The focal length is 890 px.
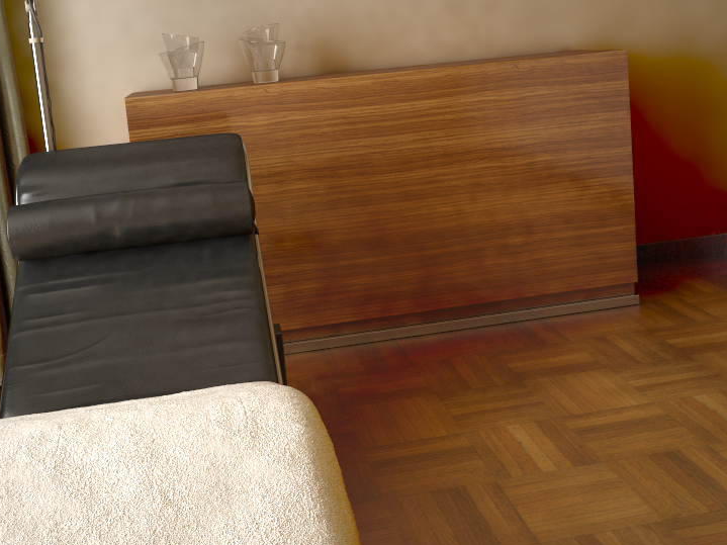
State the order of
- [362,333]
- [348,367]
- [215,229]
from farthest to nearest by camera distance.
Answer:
1. [362,333]
2. [348,367]
3. [215,229]

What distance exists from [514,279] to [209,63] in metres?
1.32

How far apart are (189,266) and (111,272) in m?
0.18

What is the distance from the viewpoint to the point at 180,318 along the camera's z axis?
78.9 inches

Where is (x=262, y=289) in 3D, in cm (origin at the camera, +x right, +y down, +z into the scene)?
(-23, 4, 208)

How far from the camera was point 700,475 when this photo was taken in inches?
80.9

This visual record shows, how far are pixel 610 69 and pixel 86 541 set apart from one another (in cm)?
244

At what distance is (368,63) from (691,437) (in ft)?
5.69

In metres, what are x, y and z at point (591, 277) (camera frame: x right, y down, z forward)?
(0.79, 0.01, 3.15)

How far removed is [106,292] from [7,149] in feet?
3.60

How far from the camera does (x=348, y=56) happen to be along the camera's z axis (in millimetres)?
3242

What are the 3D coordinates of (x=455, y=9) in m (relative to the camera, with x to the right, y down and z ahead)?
(0.35, -0.98, 3.28)

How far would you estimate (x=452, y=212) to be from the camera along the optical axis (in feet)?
9.84

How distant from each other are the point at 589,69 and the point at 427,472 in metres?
1.53

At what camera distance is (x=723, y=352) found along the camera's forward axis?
8.96 ft

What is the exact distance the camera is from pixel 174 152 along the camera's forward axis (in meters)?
2.24

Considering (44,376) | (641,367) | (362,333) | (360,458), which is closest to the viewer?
(44,376)

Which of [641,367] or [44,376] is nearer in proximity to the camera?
[44,376]

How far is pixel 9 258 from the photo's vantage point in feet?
9.42

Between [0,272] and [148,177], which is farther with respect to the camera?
[0,272]

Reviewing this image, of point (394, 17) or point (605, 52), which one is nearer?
point (605, 52)

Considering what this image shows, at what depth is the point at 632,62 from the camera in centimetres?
345

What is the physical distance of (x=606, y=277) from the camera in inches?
124
